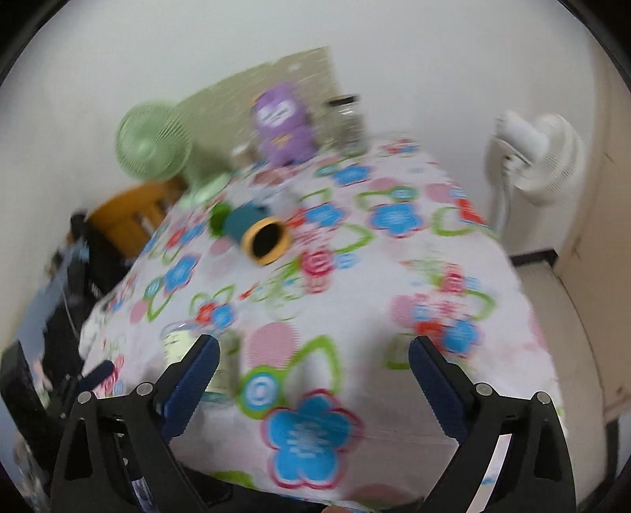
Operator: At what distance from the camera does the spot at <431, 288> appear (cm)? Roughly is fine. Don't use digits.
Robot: Twenty-three centimetres.
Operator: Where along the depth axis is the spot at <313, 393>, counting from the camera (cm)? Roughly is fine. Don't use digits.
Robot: Nineteen centimetres.
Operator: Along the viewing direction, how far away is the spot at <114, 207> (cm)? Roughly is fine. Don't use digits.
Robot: Seventy-one centimetres.
